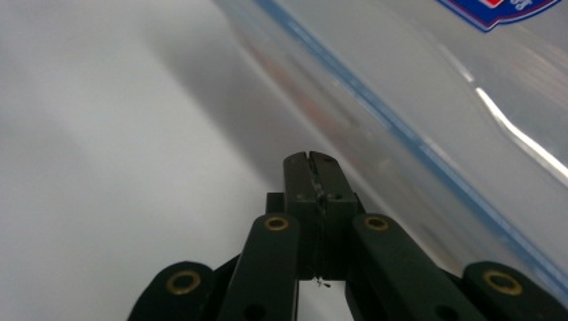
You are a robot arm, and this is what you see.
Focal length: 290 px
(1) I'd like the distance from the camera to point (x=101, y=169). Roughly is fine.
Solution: 5 inches
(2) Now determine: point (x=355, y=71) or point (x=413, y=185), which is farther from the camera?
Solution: Point (x=355, y=71)
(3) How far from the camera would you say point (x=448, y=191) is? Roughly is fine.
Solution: 5 inches
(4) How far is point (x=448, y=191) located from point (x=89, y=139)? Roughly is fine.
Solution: 7 inches
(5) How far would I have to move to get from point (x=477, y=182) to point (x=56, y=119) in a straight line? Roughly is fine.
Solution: 8 inches
